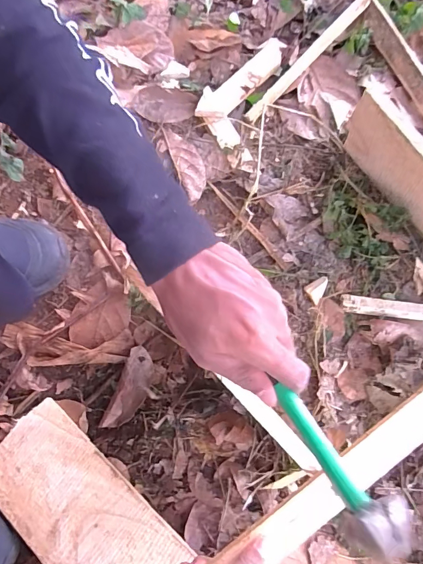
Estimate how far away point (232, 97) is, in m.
0.55
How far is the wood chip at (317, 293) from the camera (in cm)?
50.3
